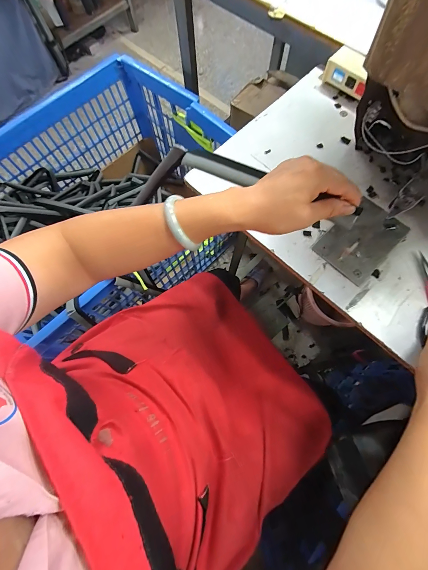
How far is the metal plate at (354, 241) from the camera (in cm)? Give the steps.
Endpoints: (384, 209), (335, 269)
True span ~ 12.6 cm
Apparent span = sqrt((384 - 335)**2 + (269 - 209)**2) = 77 px
Focal length ~ 260 px
Distance from the camera = focal length * true span / apparent span = 260 * 12.6 / 77 = 42.5 cm
